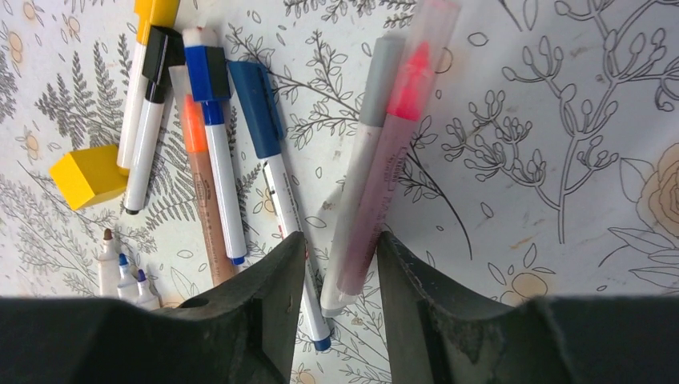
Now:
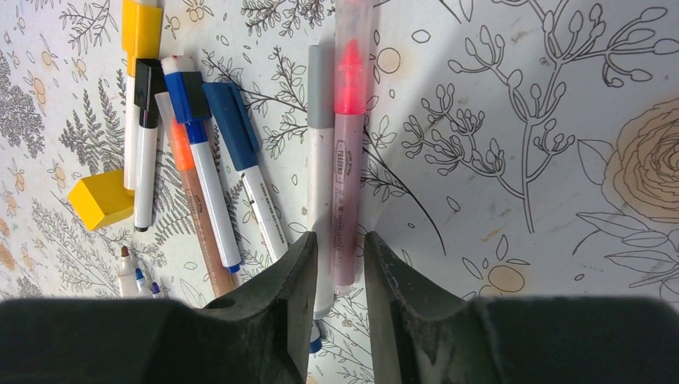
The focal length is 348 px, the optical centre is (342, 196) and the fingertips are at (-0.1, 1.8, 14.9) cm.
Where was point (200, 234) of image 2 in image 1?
[205, 222]
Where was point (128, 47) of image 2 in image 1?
[142, 11]
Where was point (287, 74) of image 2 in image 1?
[324, 62]
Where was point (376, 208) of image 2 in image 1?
[405, 209]
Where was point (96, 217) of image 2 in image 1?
[83, 195]
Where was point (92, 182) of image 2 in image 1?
[82, 156]
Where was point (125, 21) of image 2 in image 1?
out of view
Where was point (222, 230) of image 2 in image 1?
[230, 219]
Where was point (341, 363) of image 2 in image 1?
[345, 361]
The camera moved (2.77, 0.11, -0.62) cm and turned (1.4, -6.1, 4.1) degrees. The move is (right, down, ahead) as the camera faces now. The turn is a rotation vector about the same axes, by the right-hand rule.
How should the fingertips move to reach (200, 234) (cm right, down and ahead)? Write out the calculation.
Same point in image 1: (205, 222)
Lens distortion: small
Without the rotation = (205, 222) rotated by (-1.4, 6.1, -4.1) degrees = (248, 238)
Shift in x = 248 - 200 = 48 px
Pixels from centre = 248 - 342 = -94 px
Depth = (focal length × move right - pixels from centre × move ahead) / shift = (348 × 2.77 - (-94) × (-0.62)) / 48 = (963.96 - 58.28) / 48 = 905.68 / 48 = 18.9 cm
Right of the camera = (x - centre x) × depth / focal length = (200 - 342) × 18.9 / 348 = -7.7 cm
Down from the camera = (y - centre y) × depth / focal length = (234 - 196) × 18.9 / 348 = 2.1 cm
Offset = (right, down, depth) - fingertips = (-7.7, 2.1, 18.9) - (-0.1, 1.8, 14.9) = (-7.6, 0.3, 4.0) cm
Between the fingers? no
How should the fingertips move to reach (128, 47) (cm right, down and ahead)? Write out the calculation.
Same point in image 1: (142, 11)
Lens distortion: small
Without the rotation = (142, 11) rotated by (-1.4, 6.1, -4.1) degrees = (179, 44)
Shift in x = 179 - 128 = 51 px
Pixels from centre = 179 - 342 = -163 px
Depth = (focal length × move right - pixels from centre × move ahead) / shift = (348 × 2.77 - (-163) × (-0.62)) / 51 = (963.96 - 101.06) / 51 = 862.9 / 51 = 16.9 cm
Right of the camera ≈ -10.6 cm
Down from the camera ≈ -7.3 cm
Offset = (right, down, depth) - fingertips = (-10.6, -7.3, 16.9) - (-0.1, 1.8, 14.9) = (-10.5, -9.1, 2.0) cm
Between the fingers? no
